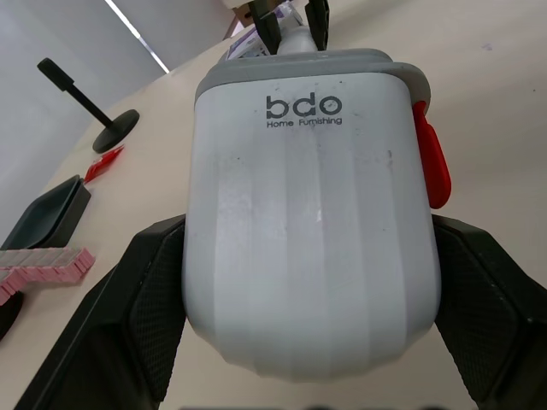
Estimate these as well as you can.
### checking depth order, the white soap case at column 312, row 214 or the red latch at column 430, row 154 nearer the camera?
white soap case

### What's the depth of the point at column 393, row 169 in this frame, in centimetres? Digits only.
7.8

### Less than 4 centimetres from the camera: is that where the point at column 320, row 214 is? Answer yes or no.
no

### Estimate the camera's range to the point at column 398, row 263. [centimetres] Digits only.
7.0

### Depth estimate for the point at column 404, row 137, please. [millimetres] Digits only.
83

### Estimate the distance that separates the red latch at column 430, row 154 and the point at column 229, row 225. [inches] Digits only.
2.4

